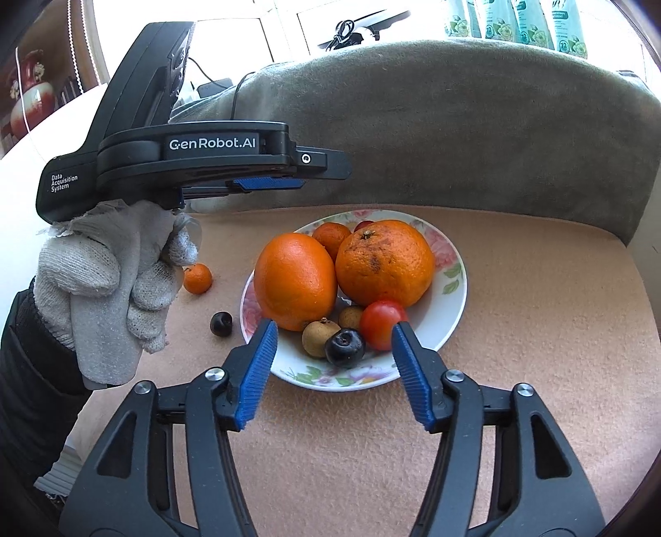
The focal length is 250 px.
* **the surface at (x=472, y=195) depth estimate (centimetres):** 22.6
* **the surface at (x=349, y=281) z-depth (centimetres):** 17.0
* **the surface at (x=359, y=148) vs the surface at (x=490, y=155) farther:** surface at (x=359, y=148)
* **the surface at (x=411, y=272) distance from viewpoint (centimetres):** 15.7
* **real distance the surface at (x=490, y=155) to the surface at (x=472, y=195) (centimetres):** 4.9
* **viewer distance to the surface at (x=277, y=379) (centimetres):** 17.4
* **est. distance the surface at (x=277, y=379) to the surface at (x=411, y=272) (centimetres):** 12.5
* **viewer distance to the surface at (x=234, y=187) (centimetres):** 17.7
